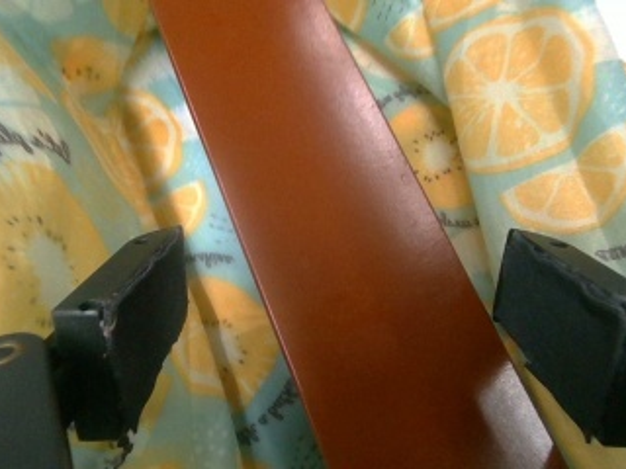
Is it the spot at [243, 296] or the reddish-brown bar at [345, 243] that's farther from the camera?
spot at [243, 296]
